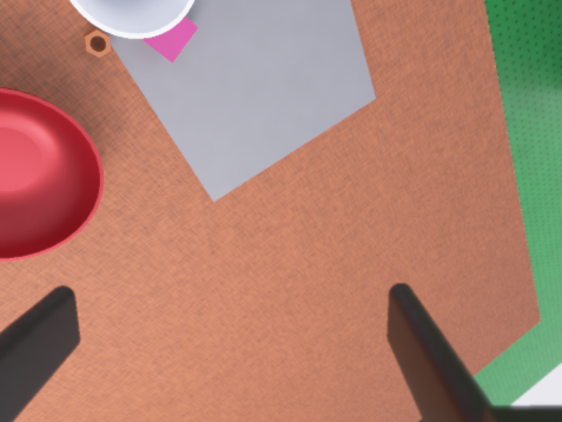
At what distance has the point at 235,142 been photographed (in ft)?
1.61

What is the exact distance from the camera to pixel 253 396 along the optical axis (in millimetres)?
743

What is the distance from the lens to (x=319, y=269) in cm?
65.5

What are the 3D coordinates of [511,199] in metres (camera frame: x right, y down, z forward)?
(0.392, -0.019, 0.778)

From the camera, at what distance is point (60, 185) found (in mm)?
424

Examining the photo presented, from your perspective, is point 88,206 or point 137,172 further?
point 137,172

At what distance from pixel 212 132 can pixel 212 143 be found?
0.01 m

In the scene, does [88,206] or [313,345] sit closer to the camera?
[88,206]

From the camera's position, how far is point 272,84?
0.47m

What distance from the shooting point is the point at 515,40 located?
1.83 meters

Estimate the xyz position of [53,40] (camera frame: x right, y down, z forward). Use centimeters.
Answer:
(-18.5, -13.8, 37.2)

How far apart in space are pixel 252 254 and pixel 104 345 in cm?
21.0

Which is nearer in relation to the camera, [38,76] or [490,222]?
[38,76]

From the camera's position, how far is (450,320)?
898 millimetres

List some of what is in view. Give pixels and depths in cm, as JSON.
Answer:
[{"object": "nut", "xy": [103, 48], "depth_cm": 38.4}, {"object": "block", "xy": [172, 39], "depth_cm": 39.0}, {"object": "bowl", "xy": [32, 176], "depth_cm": 41.5}]

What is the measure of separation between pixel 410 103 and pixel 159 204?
1.076 feet

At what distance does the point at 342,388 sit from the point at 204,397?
0.28 meters

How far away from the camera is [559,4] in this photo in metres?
1.83
